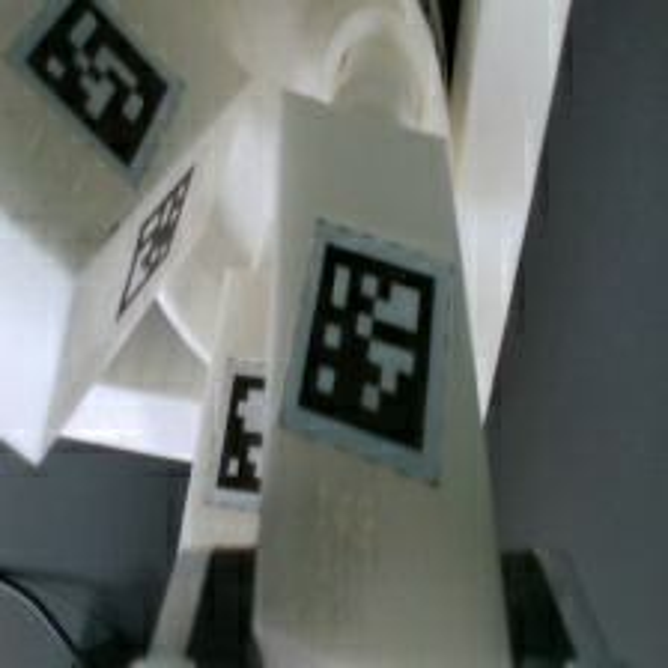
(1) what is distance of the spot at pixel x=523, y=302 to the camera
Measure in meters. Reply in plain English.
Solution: The depth of the spot at pixel x=523, y=302 is 0.181 m.
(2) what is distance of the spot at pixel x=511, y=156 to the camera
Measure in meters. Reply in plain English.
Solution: The depth of the spot at pixel x=511, y=156 is 0.128 m.
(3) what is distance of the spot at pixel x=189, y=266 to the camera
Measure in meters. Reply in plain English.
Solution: The depth of the spot at pixel x=189, y=266 is 0.168 m.
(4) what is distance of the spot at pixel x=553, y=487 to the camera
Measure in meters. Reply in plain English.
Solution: The depth of the spot at pixel x=553, y=487 is 0.218 m.
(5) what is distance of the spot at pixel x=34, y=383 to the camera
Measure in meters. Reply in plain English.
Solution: The depth of the spot at pixel x=34, y=383 is 0.084 m.
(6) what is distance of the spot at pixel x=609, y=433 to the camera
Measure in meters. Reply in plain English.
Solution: The depth of the spot at pixel x=609, y=433 is 0.201 m.
